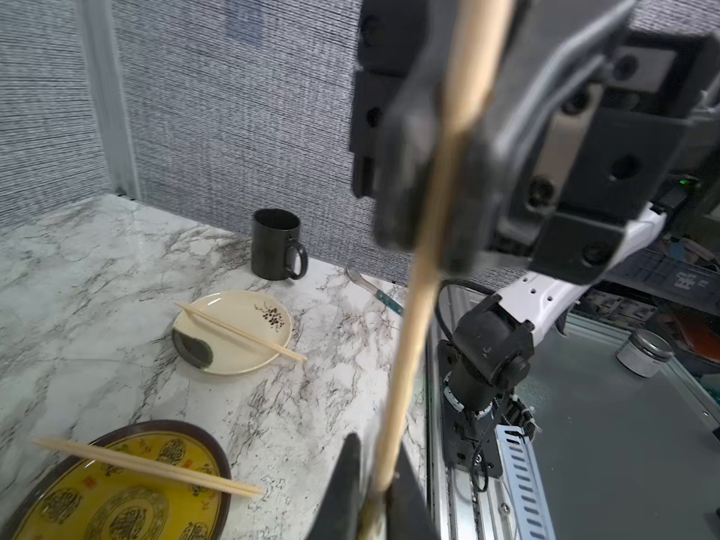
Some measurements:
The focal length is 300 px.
In the hand cam, gripper up or down to aim squarely at the yellow plate at [93, 501]?
Down
is the gripper right of the black mug at [276, 246]
(Y/N)
Y
In 3D, how far are the fingertips from the small cream plate at [249, 310] in cm?
39.9 cm
How far should the hand move laterally to line up with the yellow plate at [93, 501] in cm?
22.3 cm to the left
